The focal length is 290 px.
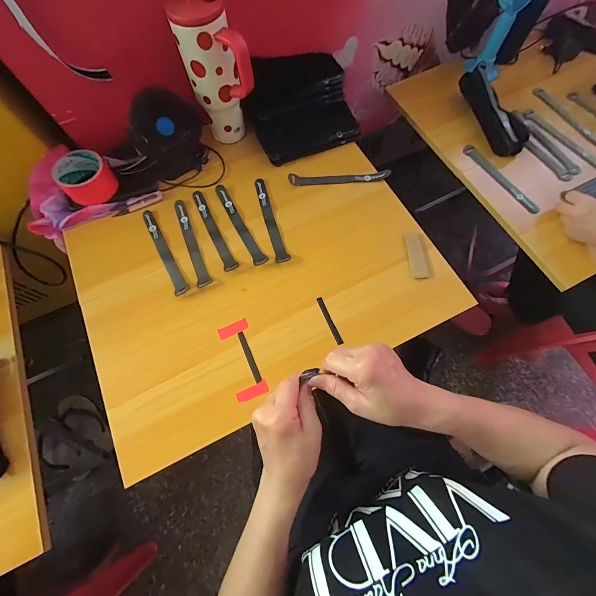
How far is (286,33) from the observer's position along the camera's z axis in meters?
0.538

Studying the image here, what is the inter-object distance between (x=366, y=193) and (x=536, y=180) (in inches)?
15.44

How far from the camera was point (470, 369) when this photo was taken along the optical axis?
1003 mm

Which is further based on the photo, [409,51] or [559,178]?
[409,51]

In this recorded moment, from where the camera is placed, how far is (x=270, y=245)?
517 mm

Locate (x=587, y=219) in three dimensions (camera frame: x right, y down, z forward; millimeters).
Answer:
(518, -140, 517)

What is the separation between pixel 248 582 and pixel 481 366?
989mm

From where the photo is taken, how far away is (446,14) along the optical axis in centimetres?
64.0

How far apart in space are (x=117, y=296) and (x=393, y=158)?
1.290 metres

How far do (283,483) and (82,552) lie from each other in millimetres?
1034

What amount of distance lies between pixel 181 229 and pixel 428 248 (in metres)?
0.450

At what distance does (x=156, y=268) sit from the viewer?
510 mm

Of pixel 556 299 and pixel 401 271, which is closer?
pixel 401 271

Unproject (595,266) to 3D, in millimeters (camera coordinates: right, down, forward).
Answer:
(538, -56, 522)

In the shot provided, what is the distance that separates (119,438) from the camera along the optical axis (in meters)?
0.413

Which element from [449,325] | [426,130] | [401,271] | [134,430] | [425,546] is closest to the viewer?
[425,546]

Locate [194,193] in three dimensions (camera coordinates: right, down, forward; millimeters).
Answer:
(-201, -203, 561)

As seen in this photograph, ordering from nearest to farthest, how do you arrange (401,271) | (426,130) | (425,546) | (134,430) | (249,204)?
(425,546)
(134,430)
(401,271)
(249,204)
(426,130)

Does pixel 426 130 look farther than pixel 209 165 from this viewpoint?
Yes

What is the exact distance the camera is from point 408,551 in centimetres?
25.2

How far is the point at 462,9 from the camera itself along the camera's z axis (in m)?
0.647

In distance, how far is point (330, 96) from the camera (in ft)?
1.997

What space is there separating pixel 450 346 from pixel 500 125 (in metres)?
0.675
